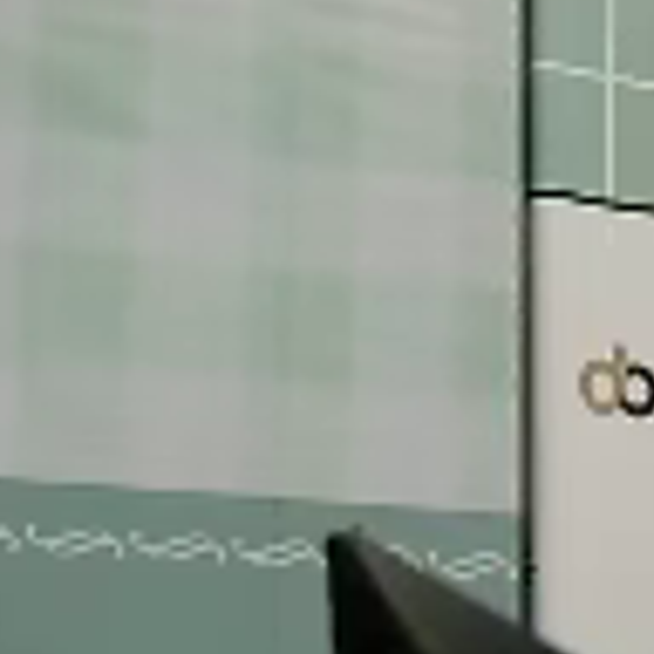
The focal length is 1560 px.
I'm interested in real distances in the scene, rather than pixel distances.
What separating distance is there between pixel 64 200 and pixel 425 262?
0.445 ft

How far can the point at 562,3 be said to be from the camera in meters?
0.624

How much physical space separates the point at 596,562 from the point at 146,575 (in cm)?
16.9

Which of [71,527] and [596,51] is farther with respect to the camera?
[596,51]

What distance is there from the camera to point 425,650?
0.537 ft

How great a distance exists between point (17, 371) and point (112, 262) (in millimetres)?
51

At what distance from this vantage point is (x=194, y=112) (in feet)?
1.816

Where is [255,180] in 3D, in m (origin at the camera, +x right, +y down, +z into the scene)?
(-0.025, -0.052, 0.558)

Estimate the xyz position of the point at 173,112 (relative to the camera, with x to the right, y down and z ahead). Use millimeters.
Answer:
(-54, -76, 550)

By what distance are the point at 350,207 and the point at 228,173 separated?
47 mm

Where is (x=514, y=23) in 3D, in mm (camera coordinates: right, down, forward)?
(70, -116, 613)

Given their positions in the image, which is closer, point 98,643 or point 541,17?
point 98,643

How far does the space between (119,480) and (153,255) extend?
79mm

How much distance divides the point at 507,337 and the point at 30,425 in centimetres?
18.2

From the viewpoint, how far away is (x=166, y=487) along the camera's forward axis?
1.725 feet

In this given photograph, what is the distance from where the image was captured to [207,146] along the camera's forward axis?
553 mm

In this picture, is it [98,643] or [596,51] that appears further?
[596,51]

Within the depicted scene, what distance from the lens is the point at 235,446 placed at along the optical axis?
0.537m

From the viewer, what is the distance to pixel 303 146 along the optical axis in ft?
1.863

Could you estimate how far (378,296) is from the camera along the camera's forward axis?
1.867 feet

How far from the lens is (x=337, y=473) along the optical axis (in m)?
0.550
